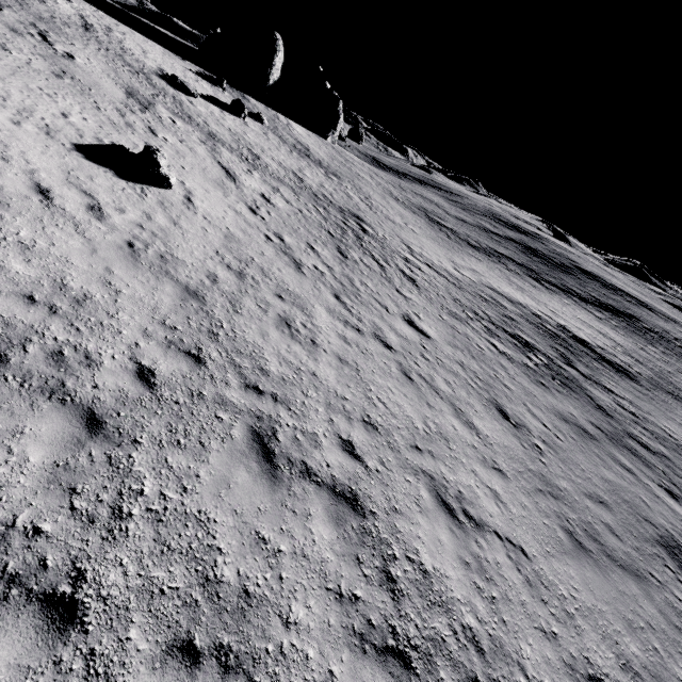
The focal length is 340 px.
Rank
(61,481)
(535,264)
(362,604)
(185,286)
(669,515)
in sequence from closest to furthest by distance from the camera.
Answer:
(61,481) → (362,604) → (185,286) → (669,515) → (535,264)

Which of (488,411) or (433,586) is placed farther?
(488,411)

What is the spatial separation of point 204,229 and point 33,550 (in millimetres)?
9499

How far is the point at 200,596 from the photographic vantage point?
4.11m

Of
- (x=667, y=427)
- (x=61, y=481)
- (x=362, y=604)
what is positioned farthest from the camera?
(x=667, y=427)

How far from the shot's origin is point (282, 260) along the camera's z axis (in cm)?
1257

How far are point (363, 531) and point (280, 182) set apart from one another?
2043 centimetres

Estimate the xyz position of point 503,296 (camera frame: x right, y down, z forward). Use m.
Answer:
(12.90, -3.51, 27.08)

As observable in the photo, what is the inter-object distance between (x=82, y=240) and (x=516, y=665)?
1145 cm

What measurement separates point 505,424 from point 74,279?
1242 cm

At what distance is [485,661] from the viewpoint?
521 cm

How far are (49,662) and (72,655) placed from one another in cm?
18

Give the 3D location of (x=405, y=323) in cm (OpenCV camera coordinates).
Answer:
(265, -72, 1399)

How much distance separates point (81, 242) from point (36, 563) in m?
6.44

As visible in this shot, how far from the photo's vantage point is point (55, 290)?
6.21 meters

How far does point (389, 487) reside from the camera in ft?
22.7

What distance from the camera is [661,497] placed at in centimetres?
1226

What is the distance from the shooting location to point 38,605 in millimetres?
3402

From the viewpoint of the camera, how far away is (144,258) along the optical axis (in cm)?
827

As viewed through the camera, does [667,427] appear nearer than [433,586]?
No

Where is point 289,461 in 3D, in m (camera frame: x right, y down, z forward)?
(-0.94, 2.19, 6.18)

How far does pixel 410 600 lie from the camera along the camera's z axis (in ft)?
17.6

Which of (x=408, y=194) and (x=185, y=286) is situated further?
(x=408, y=194)
